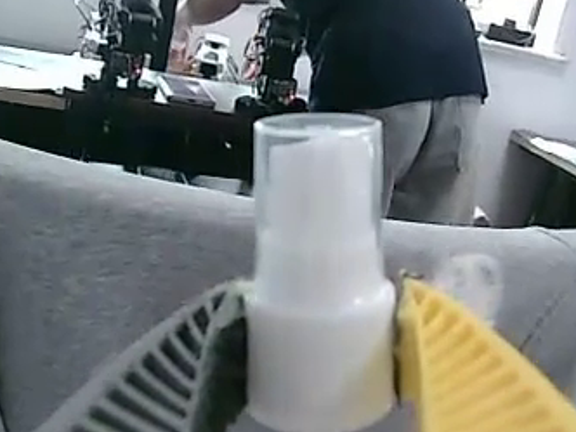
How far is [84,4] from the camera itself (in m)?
2.073

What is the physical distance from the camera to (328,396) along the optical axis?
0.115 m

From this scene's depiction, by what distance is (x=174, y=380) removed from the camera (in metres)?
0.102

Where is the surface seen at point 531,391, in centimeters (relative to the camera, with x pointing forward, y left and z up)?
(9.8, -3.0, -2.1)

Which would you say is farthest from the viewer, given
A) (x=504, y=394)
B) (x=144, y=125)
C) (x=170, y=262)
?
(x=144, y=125)

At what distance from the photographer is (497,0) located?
2.296m

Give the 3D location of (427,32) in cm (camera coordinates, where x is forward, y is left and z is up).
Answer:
(126.0, -23.0, 30.3)

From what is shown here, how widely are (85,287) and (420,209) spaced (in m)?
0.973

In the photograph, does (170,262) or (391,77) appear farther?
(391,77)

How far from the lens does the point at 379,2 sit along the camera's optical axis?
1248 millimetres

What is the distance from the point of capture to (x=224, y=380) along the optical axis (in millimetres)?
108

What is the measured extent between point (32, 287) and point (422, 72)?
3.067ft

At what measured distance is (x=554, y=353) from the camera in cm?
51.6

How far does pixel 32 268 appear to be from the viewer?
0.440 metres

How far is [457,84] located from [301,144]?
1.223 metres

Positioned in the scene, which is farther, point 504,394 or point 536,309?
point 536,309

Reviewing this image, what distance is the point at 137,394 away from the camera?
0.099 metres

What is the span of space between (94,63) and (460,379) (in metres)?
1.130

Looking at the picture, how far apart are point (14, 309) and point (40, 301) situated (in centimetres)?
1.6

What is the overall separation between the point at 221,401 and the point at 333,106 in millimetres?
1209

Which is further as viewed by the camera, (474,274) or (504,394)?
(474,274)

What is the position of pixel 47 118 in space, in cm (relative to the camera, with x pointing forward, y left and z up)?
(159.1, 47.9, 19.6)

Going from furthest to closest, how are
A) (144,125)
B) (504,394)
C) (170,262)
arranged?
(144,125) → (170,262) → (504,394)
